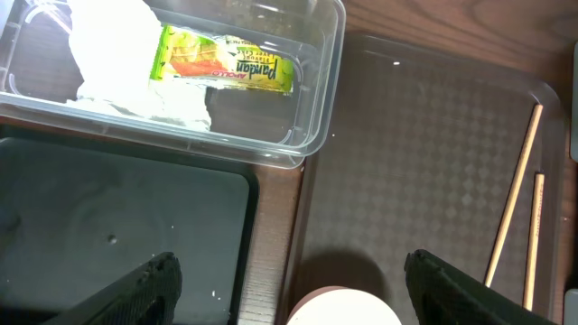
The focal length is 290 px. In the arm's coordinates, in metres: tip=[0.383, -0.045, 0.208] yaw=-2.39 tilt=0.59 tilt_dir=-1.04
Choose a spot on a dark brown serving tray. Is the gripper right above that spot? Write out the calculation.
Dark brown serving tray: at (415, 162)
Spot straight below the gripper: (260, 219)
Error right in the image ≈ 0.175 m
Error up in the image ≈ 0.063 m
Image right, in the arm's axes = (cos(yaw), sin(yaw)) = (cos(-2.39), sin(-2.39)) = (-0.731, -0.683)
Image up, in the arm's axes = (-sin(yaw), cos(yaw)) = (0.683, -0.731)
Move = error right * image right + error up * image up = 0.175 * (-0.731, -0.683) + 0.063 * (0.683, -0.731) = (-0.085, -0.166) m
Goal = tip + move = (0.383, -0.045) + (-0.085, -0.166) = (0.298, -0.211) m
Length of the move = sqrt((-0.085)^2 + (-0.166)^2) = 0.186 m
Lined up (within 0.02 m)? 0.186 >= 0.02, so no
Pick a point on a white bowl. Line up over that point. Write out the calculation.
White bowl: at (343, 310)
Spot straight below the gripper: (260, 219)
Error right in the image ≈ 0.077 m
Error up in the image ≈ -0.080 m
Image right, in the arm's axes = (cos(yaw), sin(yaw)) = (cos(-2.39), sin(-2.39)) = (-0.731, -0.683)
Image up, in the arm's axes = (-sin(yaw), cos(yaw)) = (0.683, -0.731)
Move = error right * image right + error up * image up = 0.077 * (-0.731, -0.683) + (-0.080) * (0.683, -0.731) = (-0.111, 0.006) m
Goal = tip + move = (0.383, -0.045) + (-0.111, 0.006) = (0.272, -0.039) m
Length of the move = sqrt((-0.111)^2 + 0.006^2) = 0.111 m
Already lined up (within 0.02 m)? 0.111 >= 0.02, so no
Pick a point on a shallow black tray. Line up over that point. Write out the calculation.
Shallow black tray: at (118, 217)
Spot straight below the gripper: (260, 219)
Error right in the image ≈ -0.141 m
Error up in the image ≈ 0.002 m
Image right, in the arm's axes = (cos(yaw), sin(yaw)) = (cos(-2.39), sin(-2.39)) = (-0.731, -0.683)
Image up, in the arm's axes = (-sin(yaw), cos(yaw)) = (0.683, -0.731)
Move = error right * image right + error up * image up = -0.141 * (-0.731, -0.683) + 0.002 * (0.683, -0.731) = (0.104, 0.095) m
Goal = tip + move = (0.383, -0.045) + (0.104, 0.095) = (0.487, 0.050) m
Length of the move = sqrt(0.104^2 + 0.095^2) = 0.141 m
Already lined up (within 0.02 m)? 0.141 >= 0.02, so no
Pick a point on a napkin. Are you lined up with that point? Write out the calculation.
Napkin: at (118, 54)
Spot straight below the gripper: (260, 219)
Error right in the image ≈ -0.137 m
Error up in the image ≈ 0.154 m
Image right, in the arm's axes = (cos(yaw), sin(yaw)) = (cos(-2.39), sin(-2.39)) = (-0.731, -0.683)
Image up, in the arm's axes = (-sin(yaw), cos(yaw)) = (0.683, -0.731)
Move = error right * image right + error up * image up = -0.137 * (-0.731, -0.683) + 0.154 * (0.683, -0.731) = (0.205, -0.019) m
Goal = tip + move = (0.383, -0.045) + (0.205, -0.019) = (0.588, -0.064) m
Length of the move = sqrt(0.205^2 + (-0.019)^2) = 0.206 m
Lined up (within 0.02 m)? 0.206 >= 0.02, so no
